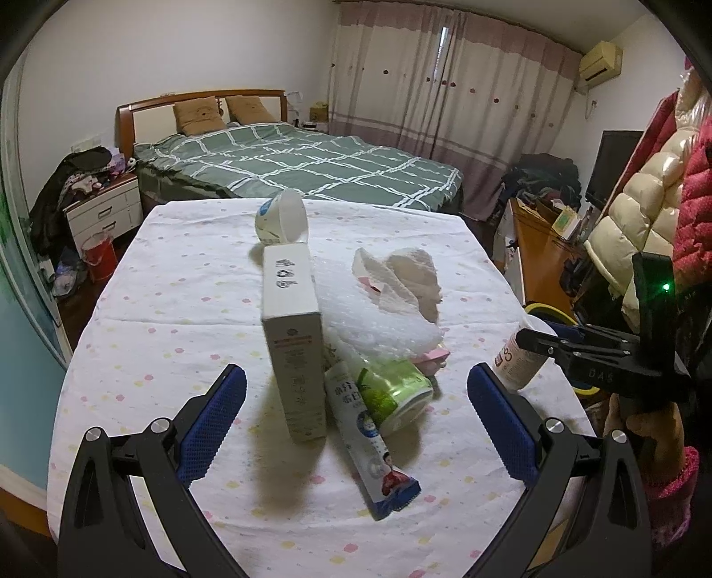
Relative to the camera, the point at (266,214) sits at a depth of 0.34 m.
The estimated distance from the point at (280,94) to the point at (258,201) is 2.92 m.
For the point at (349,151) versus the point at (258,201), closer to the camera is the point at (258,201).
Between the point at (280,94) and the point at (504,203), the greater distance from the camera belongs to the point at (280,94).
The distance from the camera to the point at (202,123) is 1.67 m.
